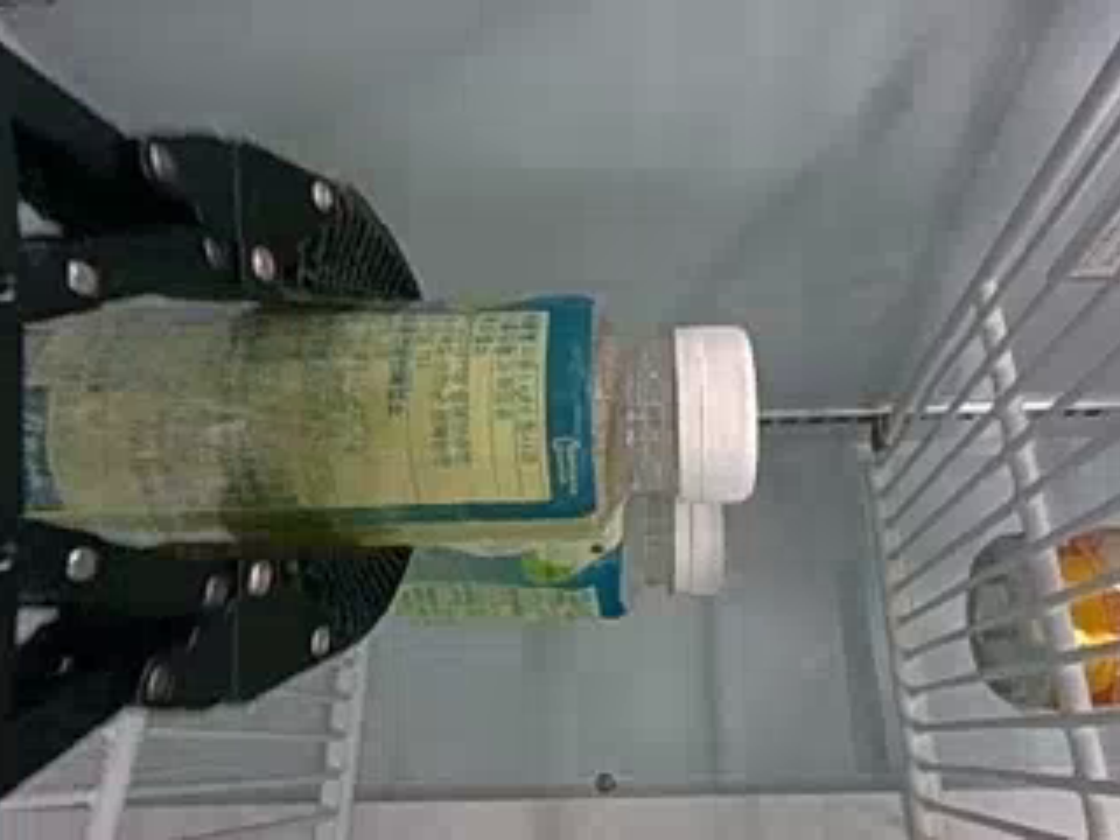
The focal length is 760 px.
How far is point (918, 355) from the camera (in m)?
0.362
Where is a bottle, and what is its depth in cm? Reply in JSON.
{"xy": [428, 425], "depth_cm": 13.6}
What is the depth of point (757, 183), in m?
0.251
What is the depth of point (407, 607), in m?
0.262
